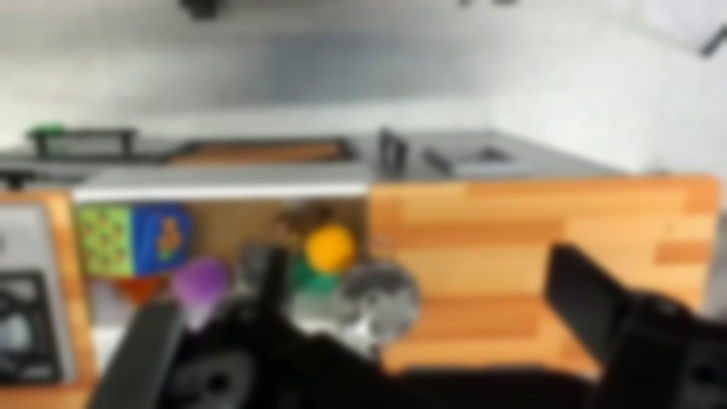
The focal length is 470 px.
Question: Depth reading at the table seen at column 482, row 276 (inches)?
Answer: 22.0 inches

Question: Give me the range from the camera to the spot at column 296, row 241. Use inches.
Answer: 25.0 inches

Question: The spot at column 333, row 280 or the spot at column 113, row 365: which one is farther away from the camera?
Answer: The spot at column 333, row 280

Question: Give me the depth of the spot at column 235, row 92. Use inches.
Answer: 40.4 inches

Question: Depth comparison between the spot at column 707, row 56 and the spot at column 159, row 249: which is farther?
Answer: The spot at column 707, row 56

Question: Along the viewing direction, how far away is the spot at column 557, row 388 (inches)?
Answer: 3.6 inches

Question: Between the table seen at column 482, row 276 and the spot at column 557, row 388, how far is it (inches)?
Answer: 19.0 inches

